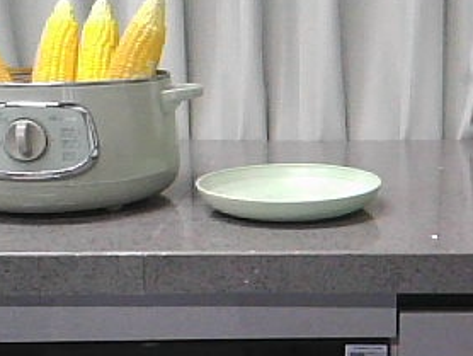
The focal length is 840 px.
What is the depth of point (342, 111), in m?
1.35
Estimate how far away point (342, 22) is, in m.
1.31
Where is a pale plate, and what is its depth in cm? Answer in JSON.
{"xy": [266, 184], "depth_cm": 95.9}
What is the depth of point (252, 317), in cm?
77.0
